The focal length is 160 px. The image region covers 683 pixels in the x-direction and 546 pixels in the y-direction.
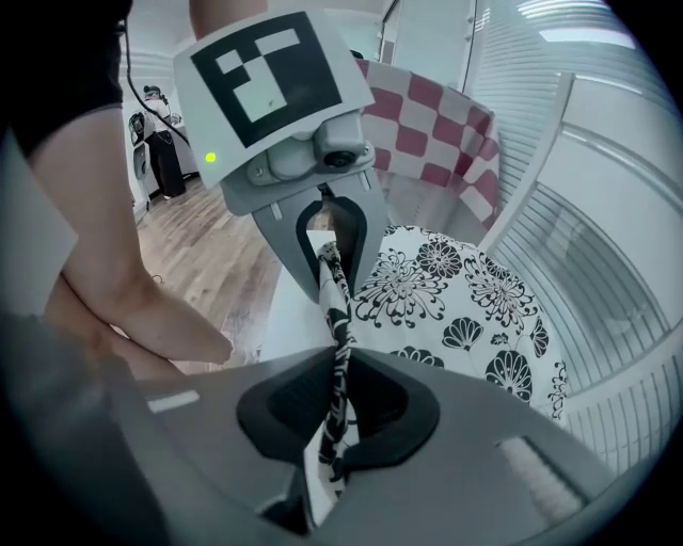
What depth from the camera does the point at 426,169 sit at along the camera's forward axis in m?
0.361

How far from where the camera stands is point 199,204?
49.41 inches

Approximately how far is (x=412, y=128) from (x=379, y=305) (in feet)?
1.378

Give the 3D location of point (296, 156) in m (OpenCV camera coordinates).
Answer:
(-0.025, -0.059, 0.072)

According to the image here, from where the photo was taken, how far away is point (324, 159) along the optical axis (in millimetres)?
71

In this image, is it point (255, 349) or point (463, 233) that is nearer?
point (463, 233)

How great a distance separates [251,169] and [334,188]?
0.173ft

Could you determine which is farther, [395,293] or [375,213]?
[395,293]

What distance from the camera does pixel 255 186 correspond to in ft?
0.266

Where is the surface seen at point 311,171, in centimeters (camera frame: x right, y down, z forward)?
(-1.9, -5.7, 8.5)

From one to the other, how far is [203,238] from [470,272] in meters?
1.377

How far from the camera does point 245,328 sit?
54.7 cm

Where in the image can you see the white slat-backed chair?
(598, 204)

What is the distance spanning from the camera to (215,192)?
1.444 meters

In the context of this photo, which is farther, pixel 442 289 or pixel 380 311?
pixel 442 289

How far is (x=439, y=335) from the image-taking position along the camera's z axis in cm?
15.2

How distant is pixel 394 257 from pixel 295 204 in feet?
0.589

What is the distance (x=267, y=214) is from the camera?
9.5 cm
